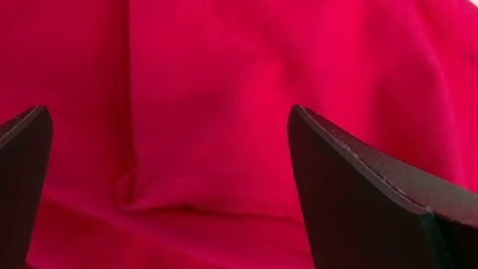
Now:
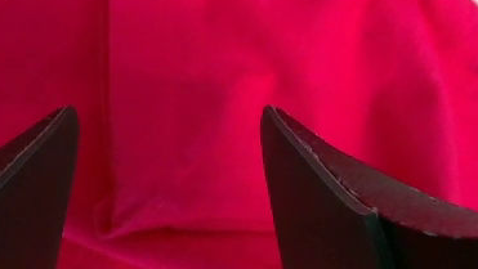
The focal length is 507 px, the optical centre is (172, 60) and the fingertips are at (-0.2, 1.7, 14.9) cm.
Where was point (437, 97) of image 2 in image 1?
[435, 84]
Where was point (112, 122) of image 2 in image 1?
[132, 103]
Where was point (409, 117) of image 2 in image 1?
[410, 102]
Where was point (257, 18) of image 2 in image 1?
[263, 10]
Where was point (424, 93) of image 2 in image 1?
[422, 80]
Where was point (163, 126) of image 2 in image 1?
[179, 108]
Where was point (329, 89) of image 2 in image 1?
[333, 77]
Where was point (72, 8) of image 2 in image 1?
[92, 0]
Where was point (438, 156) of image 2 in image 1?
[441, 135]
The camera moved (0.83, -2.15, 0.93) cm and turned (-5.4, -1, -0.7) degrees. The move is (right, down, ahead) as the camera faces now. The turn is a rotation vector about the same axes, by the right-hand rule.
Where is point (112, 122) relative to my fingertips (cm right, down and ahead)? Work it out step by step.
In image 1: (132, 103)
Lens distortion: small
Corrected for the turn = (132, 103) rotated by (5.4, 1, 0.7) degrees = (141, 55)
Shift in y = 55 - 122 = -67 px
Pixels from centre = 55 - 60 = -5 px
Depth = (focal length · move down - pixels from centre · move ahead) / shift = (507 · (-2.15) - (-5) · 0.93) / (-67) = (-1090.05 - (-4.65)) / (-67) = -1085.4 / (-67) = 16.2 cm
Right of the camera = (x - centre x) · depth / focal length = (112 - 172) · 16.2 / 507 = -1.9 cm
Down from the camera = (y - centre y) · depth / focal length = (122 - 60) · 16.2 / 507 = 2.0 cm
Offset = (right, down, depth) - fingertips = (-1.9, 2.0, 16.2) - (-0.2, 1.7, 14.9) = (-1.7, 0.3, 1.3) cm
Between the fingers? maybe
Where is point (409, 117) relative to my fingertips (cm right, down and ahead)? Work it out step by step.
In image 1: (410, 102)
Lens distortion: small
Corrected for the turn = (410, 102) rotated by (5.4, 1, 0.7) degrees = (420, 57)
Shift in y = 57 - 117 = -60 px
Pixels from centre = 57 - 60 = -3 px
Depth = (focal length · move down - pixels from centre · move ahead) / shift = (507 · (-2.15) - (-3) · 0.93) / (-60) = (-1090.05 - (-2.79)) / (-60) = -1087.26 / (-60) = 18.1 cm
Right of the camera = (x - centre x) · depth / focal length = (409 - 172) · 18.1 / 507 = 8.5 cm
Down from the camera = (y - centre y) · depth / focal length = (117 - 60) · 18.1 / 507 = 2.0 cm
Offset = (right, down, depth) - fingertips = (8.5, 2.0, 18.1) - (-0.2, 1.7, 14.9) = (8.7, 0.3, 3.2) cm
Between the fingers? no
